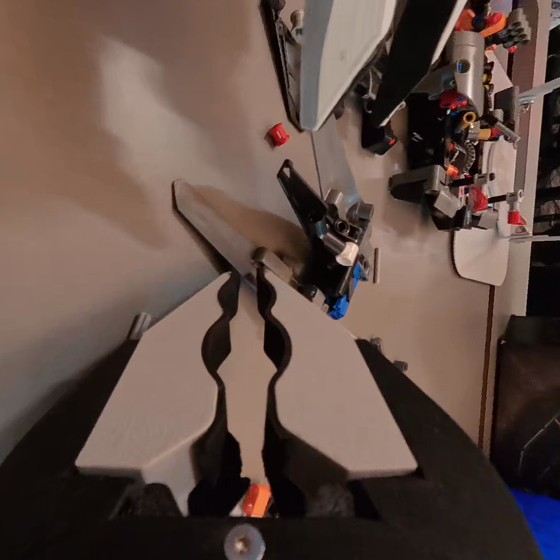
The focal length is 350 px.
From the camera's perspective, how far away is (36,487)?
5.3 cm

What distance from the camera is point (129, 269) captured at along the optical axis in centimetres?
12.2

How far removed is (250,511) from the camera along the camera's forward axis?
0.506 ft

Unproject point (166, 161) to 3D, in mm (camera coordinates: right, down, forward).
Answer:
(-45, -45, 134)

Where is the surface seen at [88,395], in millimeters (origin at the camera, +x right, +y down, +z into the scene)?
(-43, 26, 72)

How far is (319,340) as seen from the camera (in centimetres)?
9.5

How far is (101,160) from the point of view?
11.6 cm

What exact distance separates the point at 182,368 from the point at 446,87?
0.821ft

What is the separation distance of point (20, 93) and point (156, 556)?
0.12m

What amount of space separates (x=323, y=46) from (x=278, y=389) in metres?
0.08

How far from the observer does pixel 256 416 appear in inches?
6.51

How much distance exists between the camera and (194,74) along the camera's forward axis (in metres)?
0.14

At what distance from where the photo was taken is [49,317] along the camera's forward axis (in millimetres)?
103

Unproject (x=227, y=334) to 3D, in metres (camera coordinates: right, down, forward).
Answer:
(-0.017, 0.017, 0.103)

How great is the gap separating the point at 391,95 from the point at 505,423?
0.45 meters

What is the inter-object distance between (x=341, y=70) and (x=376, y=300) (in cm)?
17.5

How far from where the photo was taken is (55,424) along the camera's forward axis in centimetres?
6.4
